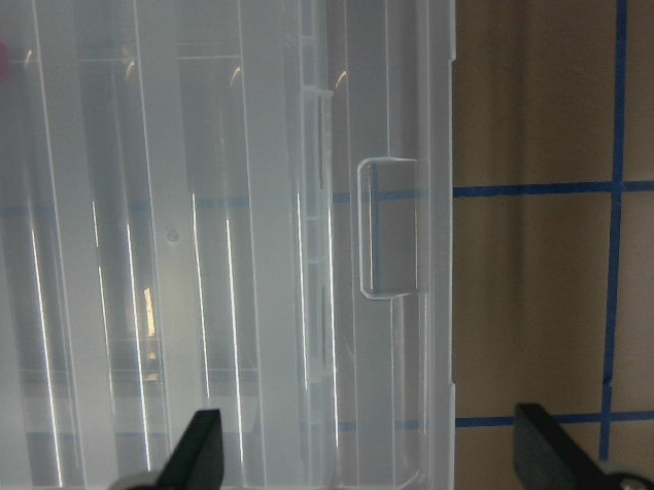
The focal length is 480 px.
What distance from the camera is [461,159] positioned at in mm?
460

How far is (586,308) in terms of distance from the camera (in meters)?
0.48

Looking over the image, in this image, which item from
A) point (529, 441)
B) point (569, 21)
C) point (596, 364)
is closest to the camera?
point (529, 441)

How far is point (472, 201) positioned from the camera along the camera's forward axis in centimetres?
46.6

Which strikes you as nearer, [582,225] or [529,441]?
[529,441]

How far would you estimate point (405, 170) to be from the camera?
1.516ft

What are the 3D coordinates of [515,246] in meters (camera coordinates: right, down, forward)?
(0.186, 0.002, 0.471)

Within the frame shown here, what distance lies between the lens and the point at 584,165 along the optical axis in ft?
1.51

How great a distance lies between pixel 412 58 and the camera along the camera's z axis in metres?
0.45

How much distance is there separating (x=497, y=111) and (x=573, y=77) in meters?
0.08

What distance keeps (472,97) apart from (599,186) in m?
0.15

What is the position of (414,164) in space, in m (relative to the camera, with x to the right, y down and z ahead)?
(0.084, -0.078, 0.461)

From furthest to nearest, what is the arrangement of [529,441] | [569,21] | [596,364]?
[596,364] > [569,21] > [529,441]

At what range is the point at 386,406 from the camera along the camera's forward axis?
494 mm

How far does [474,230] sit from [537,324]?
0.384 ft

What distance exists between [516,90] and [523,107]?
18 mm

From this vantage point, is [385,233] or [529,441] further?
[385,233]

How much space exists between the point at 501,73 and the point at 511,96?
0.076 feet

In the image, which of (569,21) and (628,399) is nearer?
(569,21)

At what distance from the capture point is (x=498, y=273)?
0.47 metres

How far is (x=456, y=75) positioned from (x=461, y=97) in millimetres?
20

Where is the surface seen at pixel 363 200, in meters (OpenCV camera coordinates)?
(0.035, -0.044, 0.466)

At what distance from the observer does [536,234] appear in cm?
46.9
